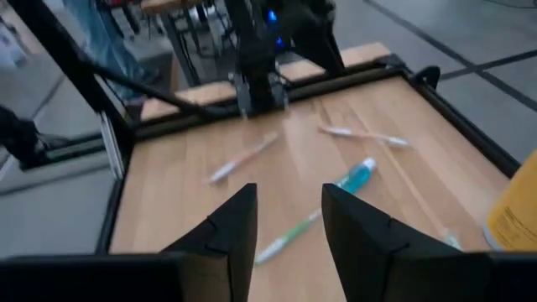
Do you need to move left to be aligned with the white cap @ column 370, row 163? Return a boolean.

false

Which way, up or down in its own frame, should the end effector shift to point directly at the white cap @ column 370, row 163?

down

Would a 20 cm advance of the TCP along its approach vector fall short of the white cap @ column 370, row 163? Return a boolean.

true

